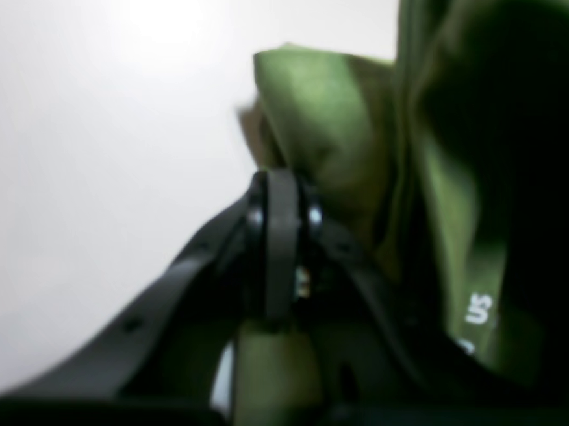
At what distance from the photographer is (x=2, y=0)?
9.7 cm

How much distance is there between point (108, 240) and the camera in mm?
112

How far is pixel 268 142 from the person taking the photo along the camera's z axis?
0.416ft

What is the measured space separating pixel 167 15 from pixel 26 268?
0.091 metres

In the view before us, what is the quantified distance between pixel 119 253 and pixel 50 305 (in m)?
0.026

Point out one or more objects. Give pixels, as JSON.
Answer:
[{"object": "shirt", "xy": [331, 114]}]

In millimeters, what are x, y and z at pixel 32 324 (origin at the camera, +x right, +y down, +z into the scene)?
(-79, 35, 107)

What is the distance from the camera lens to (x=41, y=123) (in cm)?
10.3

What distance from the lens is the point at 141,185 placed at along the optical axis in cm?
11.4

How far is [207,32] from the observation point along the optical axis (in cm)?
11.6

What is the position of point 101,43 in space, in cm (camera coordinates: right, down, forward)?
(-5.6, -5.2, 10.7)

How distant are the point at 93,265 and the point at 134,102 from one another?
5.4cm

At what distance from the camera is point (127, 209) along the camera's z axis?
113mm

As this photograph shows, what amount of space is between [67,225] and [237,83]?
0.236 ft

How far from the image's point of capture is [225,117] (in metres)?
0.121
